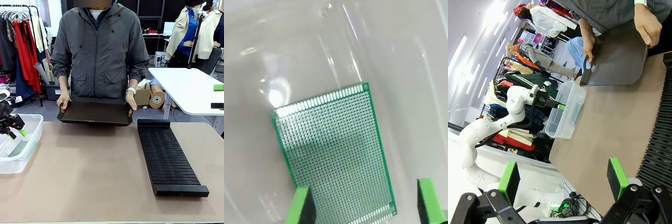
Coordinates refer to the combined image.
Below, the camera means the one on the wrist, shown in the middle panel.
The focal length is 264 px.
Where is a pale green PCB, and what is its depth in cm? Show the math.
Position in the image: (337, 161)
Edge pixels: (293, 181), (384, 153)
Size in the image = √((384 − 293)² + (181 − 153)²) = 95 px
Physical size ≈ 8.3 cm
Distance = focal length × physical size ÷ size in the image = 264 × 8.3 ÷ 95 = 23.1 cm
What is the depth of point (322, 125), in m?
0.21
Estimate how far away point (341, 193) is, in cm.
22.5
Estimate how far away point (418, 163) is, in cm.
25.5
